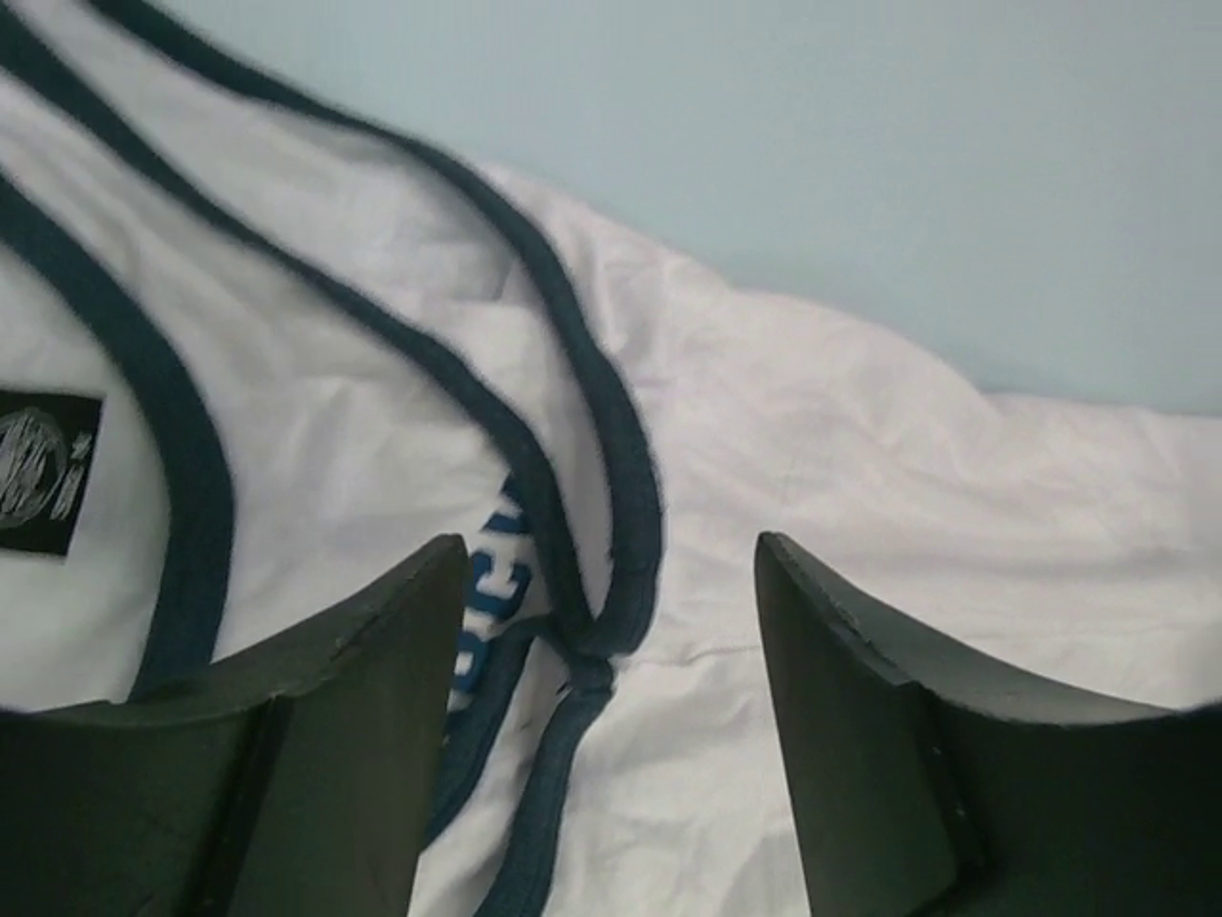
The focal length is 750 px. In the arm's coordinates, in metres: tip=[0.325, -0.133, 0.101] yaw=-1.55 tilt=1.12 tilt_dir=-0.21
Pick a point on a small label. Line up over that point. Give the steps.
Small label: pixel (48, 428)
Spot straight below the gripper: (489, 565)
Gap right in the picture ≈ -0.112 m
Gap up in the picture ≈ 0.030 m
Picture right, in the arm's axes = (cos(yaw), sin(yaw)) = (cos(-1.55), sin(-1.55)) = (0.021, -1.000)
Picture up, in the arm's axes = (-sin(yaw), cos(yaw)) = (1.000, 0.021)
Move = gap right × picture right + gap up × picture up = -0.112 × (0.021, -1.000) + 0.030 × (1.000, 0.021) = (0.028, 0.113) m
Goal = tip + move = (0.325, -0.133) + (0.028, 0.113) = (0.353, -0.020) m
Length of the move = √(0.028² + 0.113²) = 0.116 m
Already lined up (within 0.02 m)? 0.116 ≥ 0.02, so no
